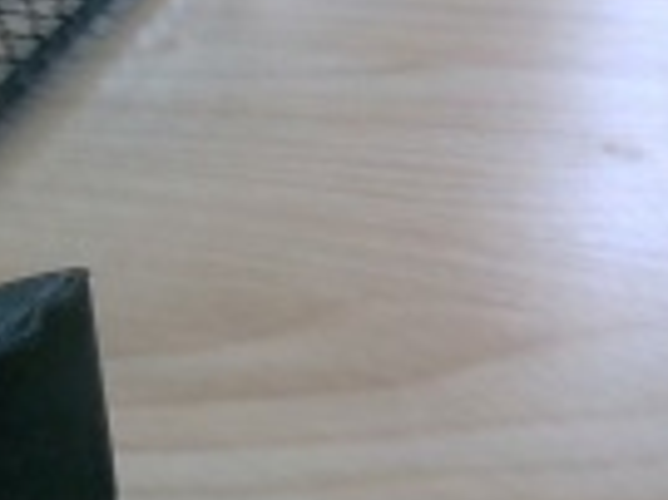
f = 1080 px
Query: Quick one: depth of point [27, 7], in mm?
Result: 316 mm
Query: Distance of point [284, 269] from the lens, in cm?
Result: 21.8 cm
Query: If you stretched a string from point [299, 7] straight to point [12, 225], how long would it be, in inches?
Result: 4.6 in
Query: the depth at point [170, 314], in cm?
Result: 20.9 cm
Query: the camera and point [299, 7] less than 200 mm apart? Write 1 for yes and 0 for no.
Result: 0
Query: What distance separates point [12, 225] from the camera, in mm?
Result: 235 mm
